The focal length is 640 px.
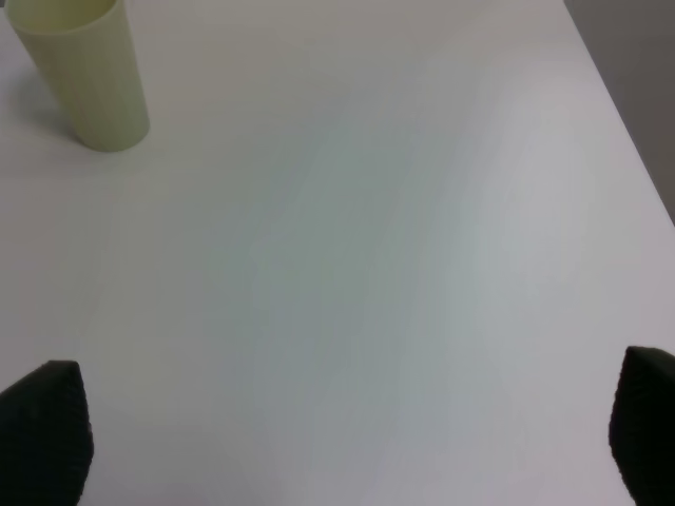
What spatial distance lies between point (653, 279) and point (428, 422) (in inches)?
6.82

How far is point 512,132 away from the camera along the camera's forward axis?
1.527 ft

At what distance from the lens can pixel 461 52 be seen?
0.52m

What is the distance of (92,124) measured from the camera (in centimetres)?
39.8

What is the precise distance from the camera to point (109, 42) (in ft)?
1.15

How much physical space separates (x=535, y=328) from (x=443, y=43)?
0.880ft

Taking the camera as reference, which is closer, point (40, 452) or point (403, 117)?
point (40, 452)

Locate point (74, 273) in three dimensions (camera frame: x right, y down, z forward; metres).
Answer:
(-0.150, 0.011, 0.367)

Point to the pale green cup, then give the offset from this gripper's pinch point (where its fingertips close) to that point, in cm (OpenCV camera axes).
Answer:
(85, 74), offset (-14.2, -12.9, 23.7)

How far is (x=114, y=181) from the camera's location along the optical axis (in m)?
0.41

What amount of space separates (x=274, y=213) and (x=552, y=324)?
0.18 m

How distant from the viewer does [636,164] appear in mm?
453

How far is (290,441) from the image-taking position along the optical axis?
316 mm

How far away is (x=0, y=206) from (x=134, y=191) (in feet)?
0.26

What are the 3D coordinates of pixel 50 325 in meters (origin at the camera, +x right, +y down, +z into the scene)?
(-0.154, 0.038, 0.346)

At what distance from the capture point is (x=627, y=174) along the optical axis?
0.45m

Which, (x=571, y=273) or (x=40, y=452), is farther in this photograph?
(x=571, y=273)

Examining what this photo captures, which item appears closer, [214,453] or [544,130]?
[214,453]
